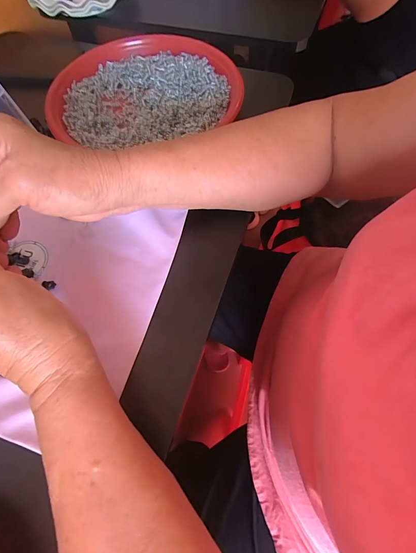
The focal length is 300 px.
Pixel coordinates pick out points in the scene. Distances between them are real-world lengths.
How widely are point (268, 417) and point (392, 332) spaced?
21.6 cm

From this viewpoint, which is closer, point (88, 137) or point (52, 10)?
point (88, 137)

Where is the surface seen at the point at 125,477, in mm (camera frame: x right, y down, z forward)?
(-46, 111, 172)

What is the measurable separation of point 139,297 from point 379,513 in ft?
0.703

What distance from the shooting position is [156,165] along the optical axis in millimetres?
234

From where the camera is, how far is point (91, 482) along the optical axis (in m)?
0.167

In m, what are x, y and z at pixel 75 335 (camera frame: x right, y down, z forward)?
(-0.084, 0.037, 0.193)

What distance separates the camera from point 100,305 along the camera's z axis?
27.7 centimetres

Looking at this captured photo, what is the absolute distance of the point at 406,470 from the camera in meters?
0.154

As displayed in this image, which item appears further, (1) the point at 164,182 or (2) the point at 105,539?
(1) the point at 164,182

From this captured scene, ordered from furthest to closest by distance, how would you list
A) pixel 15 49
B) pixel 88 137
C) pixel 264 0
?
pixel 264 0, pixel 15 49, pixel 88 137

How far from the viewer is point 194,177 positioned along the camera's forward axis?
250 millimetres

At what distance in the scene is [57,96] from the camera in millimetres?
340

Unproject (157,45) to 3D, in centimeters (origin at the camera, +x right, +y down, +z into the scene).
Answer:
(-7.2, -32.8, 41.5)

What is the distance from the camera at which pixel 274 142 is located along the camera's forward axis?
26.1cm

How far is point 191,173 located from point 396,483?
0.233 metres

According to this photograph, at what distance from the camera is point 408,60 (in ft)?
1.896

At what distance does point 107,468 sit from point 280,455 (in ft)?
0.617

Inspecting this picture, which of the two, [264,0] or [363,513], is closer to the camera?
[363,513]

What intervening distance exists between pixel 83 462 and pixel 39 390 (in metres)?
0.048

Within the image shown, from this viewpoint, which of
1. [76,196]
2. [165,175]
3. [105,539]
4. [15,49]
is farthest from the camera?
[15,49]

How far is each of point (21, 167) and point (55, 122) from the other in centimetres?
20.4

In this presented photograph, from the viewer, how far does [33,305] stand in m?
0.184
